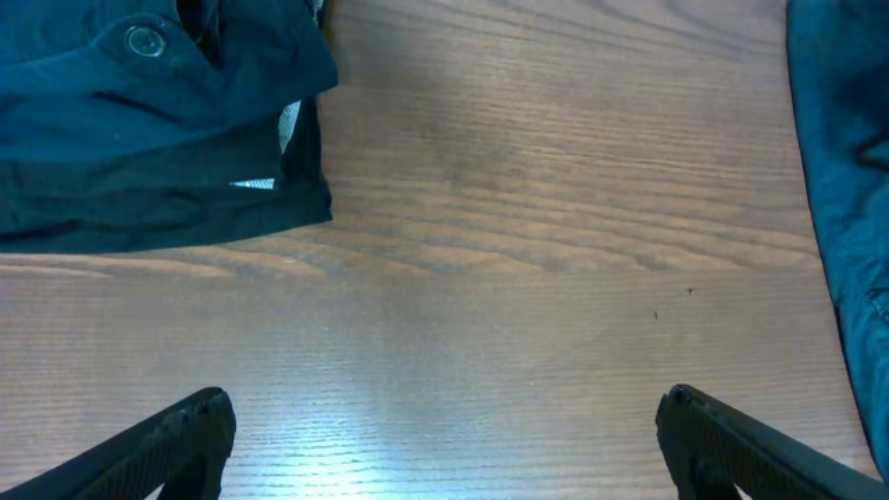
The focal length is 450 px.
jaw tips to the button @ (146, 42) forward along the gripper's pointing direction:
0.171 m.
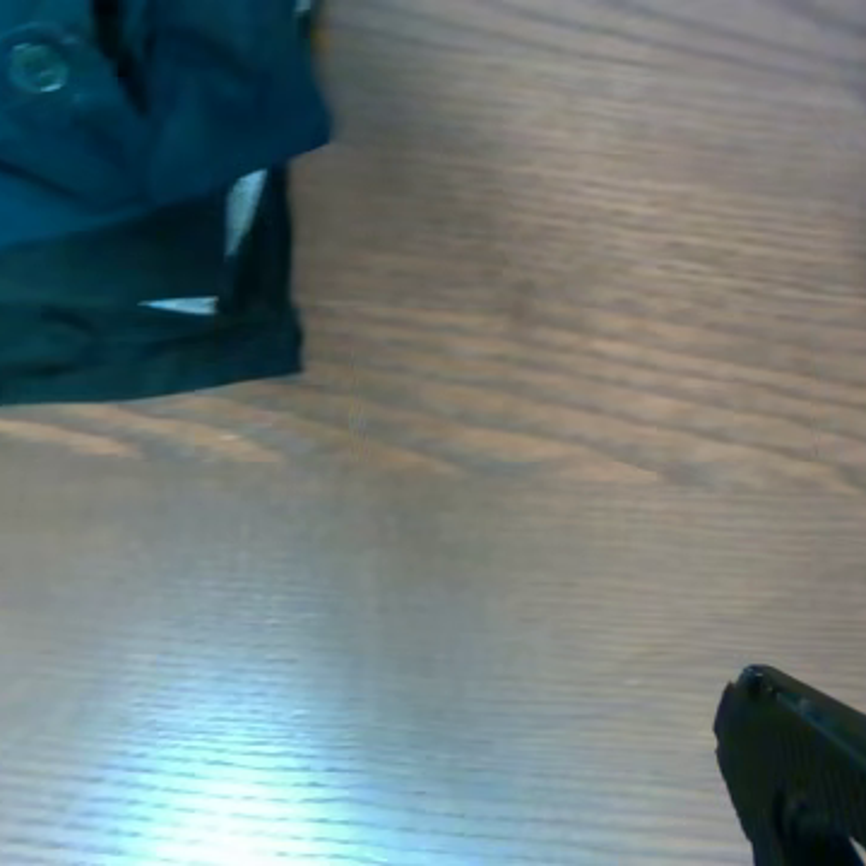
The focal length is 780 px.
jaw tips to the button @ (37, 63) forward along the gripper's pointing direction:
0.189 m.
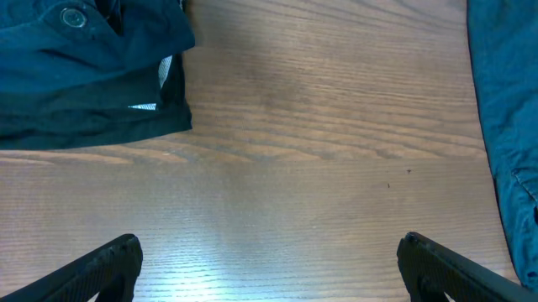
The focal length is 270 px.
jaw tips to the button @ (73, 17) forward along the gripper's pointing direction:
0.167 m.
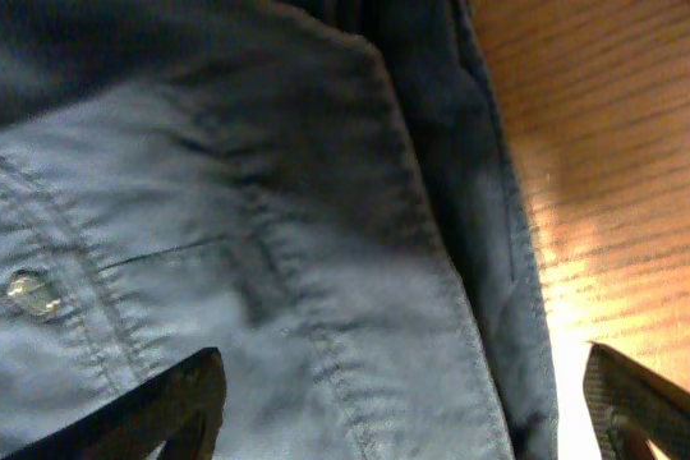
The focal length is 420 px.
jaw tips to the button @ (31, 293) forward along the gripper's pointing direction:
0.028 m.
